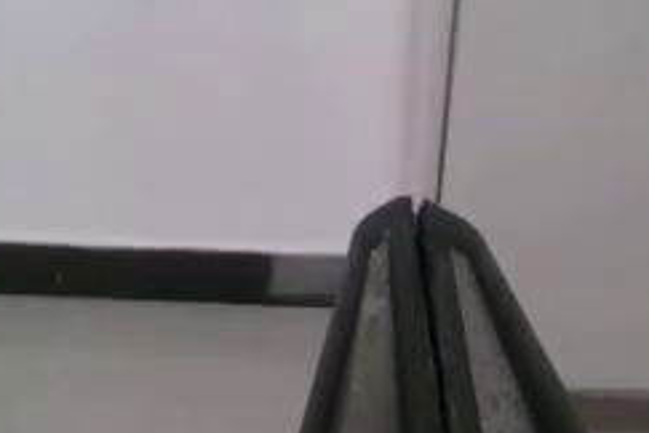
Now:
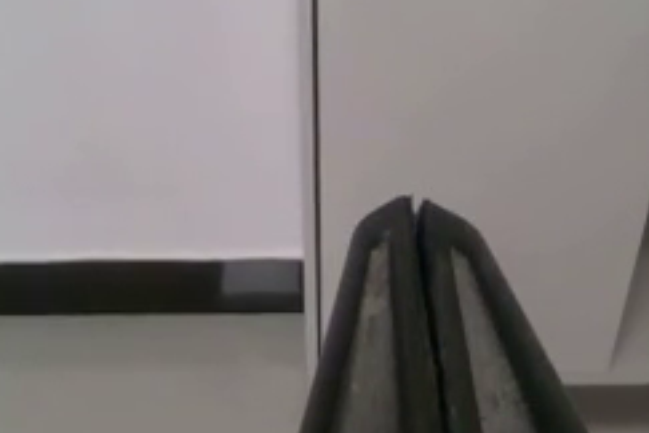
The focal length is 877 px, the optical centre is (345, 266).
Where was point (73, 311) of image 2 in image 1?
[166, 298]
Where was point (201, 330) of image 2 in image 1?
[291, 322]
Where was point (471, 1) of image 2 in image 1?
[610, 12]
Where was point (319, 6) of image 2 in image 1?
[460, 12]
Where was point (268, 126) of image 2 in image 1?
[371, 126]
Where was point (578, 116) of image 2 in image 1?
out of view
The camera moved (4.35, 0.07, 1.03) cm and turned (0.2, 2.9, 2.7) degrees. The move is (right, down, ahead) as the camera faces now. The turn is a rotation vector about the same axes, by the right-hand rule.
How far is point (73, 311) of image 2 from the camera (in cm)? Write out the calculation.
Same point in image 1: (166, 298)
Lens distortion: small
With the camera's turn undone = (166, 298) rotated by (-0.2, -2.9, -2.7) degrees = (121, 311)
Shift in x = 121 - 73 = 48 px
Pixels from centre = 121 - 345 = -224 px
Depth = (focal length * move right - pixels from centre * move ahead) / shift = (877 * 4.35 - (-224) * 1.03) / 48 = (3814.95 - (-230.72)) / 48 = 4045.67 / 48 = 84.3 cm
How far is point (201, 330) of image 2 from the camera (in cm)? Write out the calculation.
Same point in image 1: (291, 322)
Lens distortion: small
With the camera's turn undone = (291, 322) rotated by (-0.2, -2.9, -2.7) degrees = (249, 329)
Shift in x = 249 - 201 = 48 px
Pixels from centre = 249 - 345 = -96 px
Depth = (focal length * move right - pixels from centre * move ahead) / shift = (877 * 4.35 - (-96) * 1.03) / 48 = (3814.95 - (-98.88)) / 48 = 3913.83 / 48 = 81.5 cm
